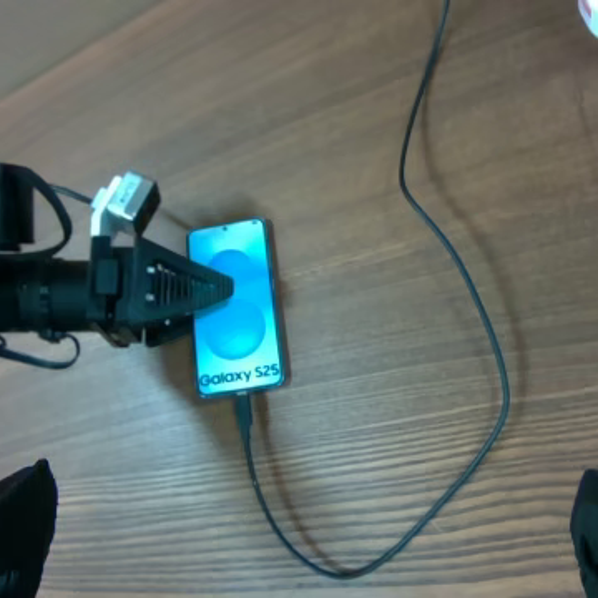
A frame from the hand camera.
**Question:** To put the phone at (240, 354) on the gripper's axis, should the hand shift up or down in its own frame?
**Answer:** down

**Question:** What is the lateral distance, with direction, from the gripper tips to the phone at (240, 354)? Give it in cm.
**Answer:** left by 6.0 centimeters

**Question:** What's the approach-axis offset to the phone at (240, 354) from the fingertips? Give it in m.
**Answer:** 0.294 meters

